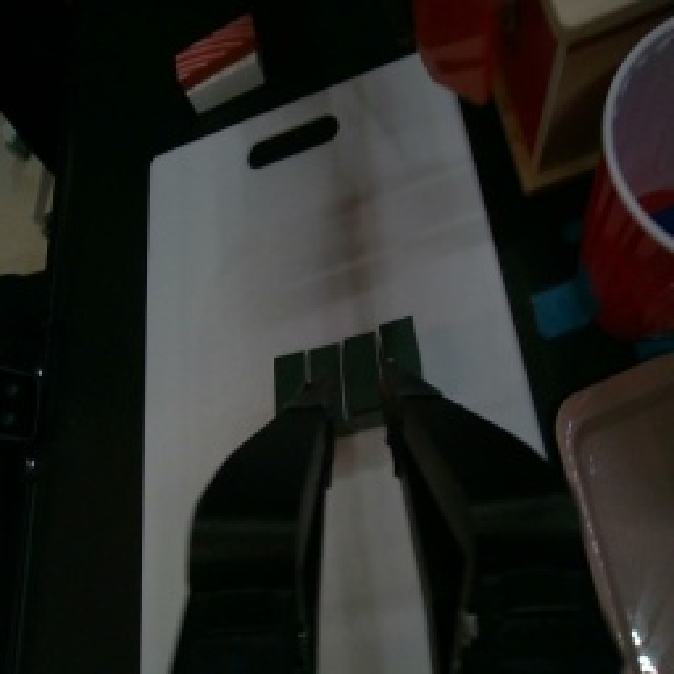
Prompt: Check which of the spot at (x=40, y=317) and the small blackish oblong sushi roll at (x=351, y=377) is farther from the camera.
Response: spot at (x=40, y=317)

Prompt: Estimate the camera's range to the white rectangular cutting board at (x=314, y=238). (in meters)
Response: 0.330

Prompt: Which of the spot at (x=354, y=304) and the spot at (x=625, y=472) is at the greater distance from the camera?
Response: spot at (x=354, y=304)

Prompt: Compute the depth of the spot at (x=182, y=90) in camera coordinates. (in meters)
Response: 0.416

